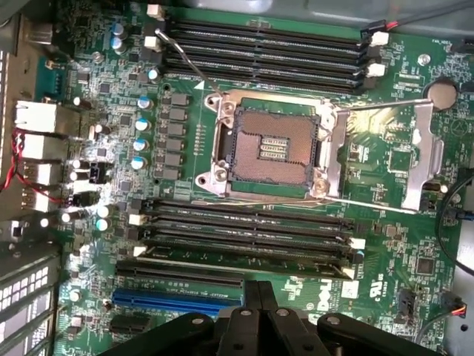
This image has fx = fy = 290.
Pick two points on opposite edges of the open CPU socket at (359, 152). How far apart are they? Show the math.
Actual size ≈ 13.3 cm
Edge pixels: (213, 142), (441, 158)
Size in the image = √((441 − 213)² + (158 − 142)²) = 229 px
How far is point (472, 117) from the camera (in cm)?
20.9
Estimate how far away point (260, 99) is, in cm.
20.7
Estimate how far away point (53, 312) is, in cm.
21.0
